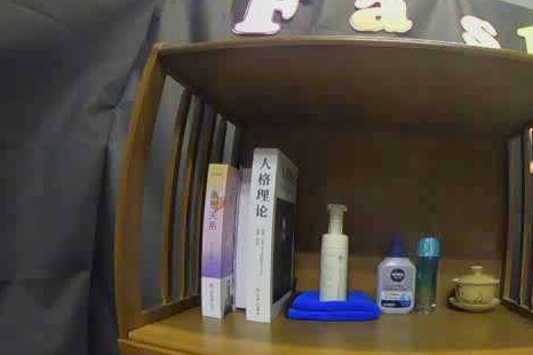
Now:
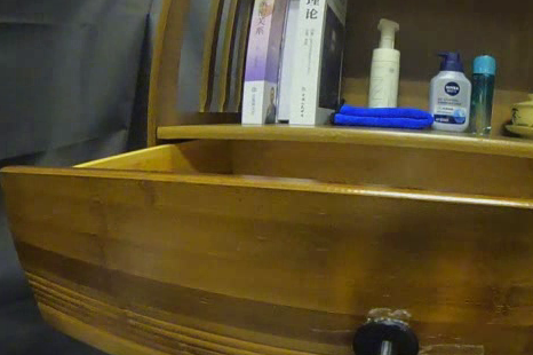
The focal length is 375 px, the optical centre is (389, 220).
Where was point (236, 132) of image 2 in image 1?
[203, 353]
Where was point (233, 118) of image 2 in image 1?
[194, 305]
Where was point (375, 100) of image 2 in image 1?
[326, 287]
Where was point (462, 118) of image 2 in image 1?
[408, 301]
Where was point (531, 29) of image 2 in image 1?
[475, 189]
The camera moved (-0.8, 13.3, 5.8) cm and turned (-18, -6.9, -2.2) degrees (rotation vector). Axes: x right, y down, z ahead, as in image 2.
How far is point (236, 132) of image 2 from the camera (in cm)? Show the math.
Match in image 1: (203, 353)
Lens distortion: too large to triangulate
Estimated depth: about 32.5 cm
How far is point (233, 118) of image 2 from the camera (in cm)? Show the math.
Match in image 1: (194, 305)
Lens distortion: too large to triangulate
Estimated depth: about 49.6 cm
